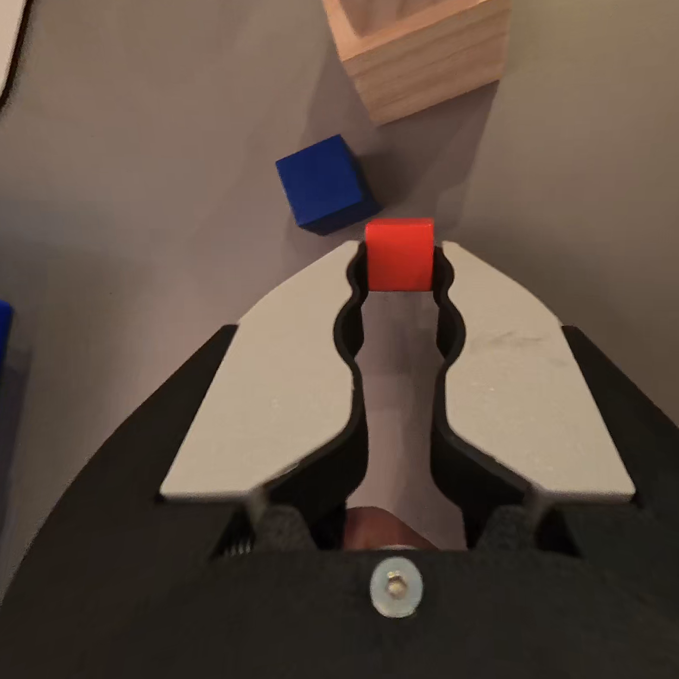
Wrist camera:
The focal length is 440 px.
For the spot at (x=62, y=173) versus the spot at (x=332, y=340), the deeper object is the spot at (x=62, y=173).
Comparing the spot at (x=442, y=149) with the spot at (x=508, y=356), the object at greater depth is the spot at (x=442, y=149).
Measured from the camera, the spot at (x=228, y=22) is 17.9 cm away.
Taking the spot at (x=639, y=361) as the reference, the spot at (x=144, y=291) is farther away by 5.6 cm.
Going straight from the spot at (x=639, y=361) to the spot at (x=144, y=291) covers 20.1 cm.
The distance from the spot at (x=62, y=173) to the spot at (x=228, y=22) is 10.1 cm.
